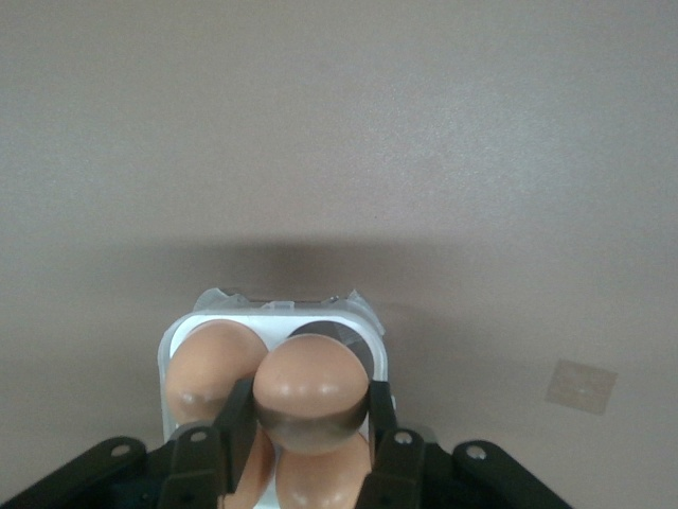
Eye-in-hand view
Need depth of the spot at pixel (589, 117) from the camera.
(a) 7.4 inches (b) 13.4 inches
a
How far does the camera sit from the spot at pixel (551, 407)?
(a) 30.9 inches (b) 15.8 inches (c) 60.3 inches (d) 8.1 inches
d
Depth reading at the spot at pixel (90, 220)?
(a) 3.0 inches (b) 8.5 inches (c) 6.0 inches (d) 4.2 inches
b
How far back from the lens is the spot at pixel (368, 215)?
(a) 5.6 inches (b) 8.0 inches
b
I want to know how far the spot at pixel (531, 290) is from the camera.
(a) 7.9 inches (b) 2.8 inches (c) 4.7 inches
a
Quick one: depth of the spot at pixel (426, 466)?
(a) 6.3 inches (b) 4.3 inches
b
